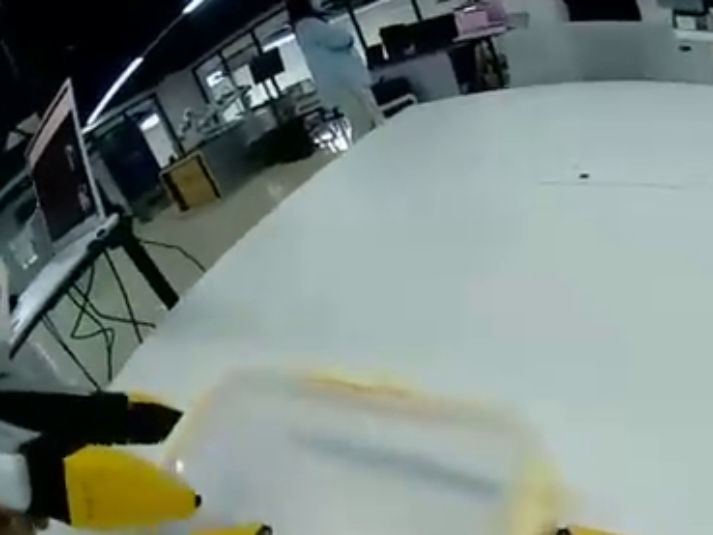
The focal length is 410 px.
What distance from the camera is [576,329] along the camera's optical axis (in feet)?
0.758

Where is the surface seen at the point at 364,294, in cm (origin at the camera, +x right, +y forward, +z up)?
(0.7, 36.2, -2.4)

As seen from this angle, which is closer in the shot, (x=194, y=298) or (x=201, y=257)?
(x=194, y=298)

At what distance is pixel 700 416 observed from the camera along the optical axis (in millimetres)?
143

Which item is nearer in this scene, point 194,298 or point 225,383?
point 225,383

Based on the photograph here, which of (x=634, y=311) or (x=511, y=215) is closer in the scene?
(x=634, y=311)

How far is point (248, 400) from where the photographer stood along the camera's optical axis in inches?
11.99

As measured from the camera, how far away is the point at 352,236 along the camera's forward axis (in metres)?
0.476

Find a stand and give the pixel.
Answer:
[120,234]

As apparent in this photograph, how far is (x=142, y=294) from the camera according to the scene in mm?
2779

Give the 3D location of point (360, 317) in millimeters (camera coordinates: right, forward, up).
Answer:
(3, 334, -41)

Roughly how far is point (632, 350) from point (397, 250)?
250mm

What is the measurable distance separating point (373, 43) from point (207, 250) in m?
3.267

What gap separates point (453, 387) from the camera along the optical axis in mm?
235

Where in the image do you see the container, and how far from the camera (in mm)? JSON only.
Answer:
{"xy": [368, 516], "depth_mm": 184}

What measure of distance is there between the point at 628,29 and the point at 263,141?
4.471m

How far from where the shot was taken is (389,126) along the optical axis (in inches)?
37.35

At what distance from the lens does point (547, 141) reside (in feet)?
1.708

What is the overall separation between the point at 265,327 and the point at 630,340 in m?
0.314
